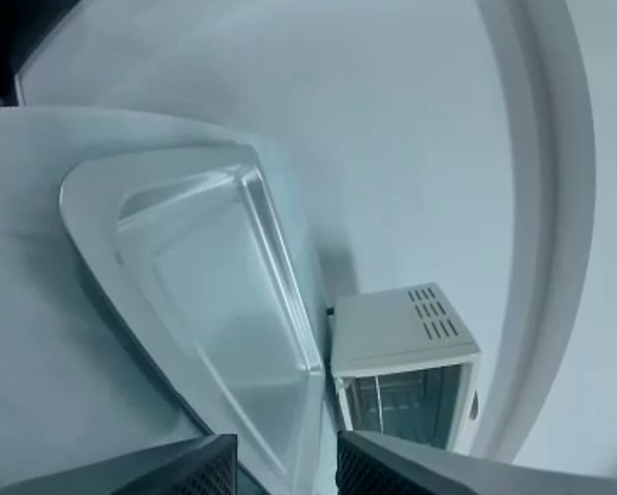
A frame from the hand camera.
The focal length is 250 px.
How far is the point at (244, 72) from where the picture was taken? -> 61.1 centimeters
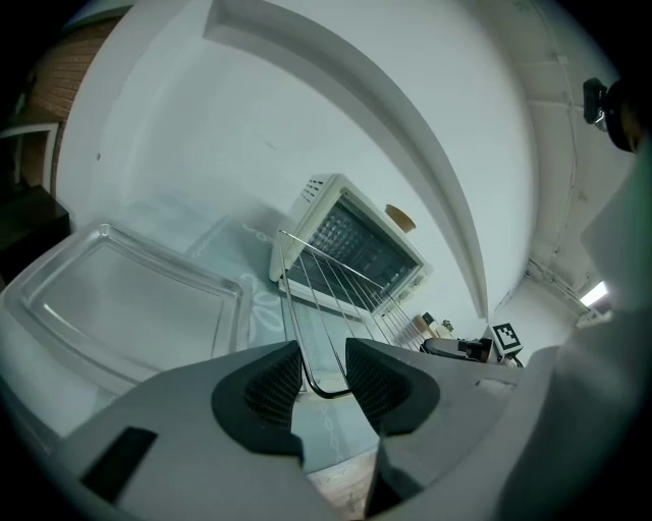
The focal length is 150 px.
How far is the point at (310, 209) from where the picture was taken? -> 26.9 centimeters
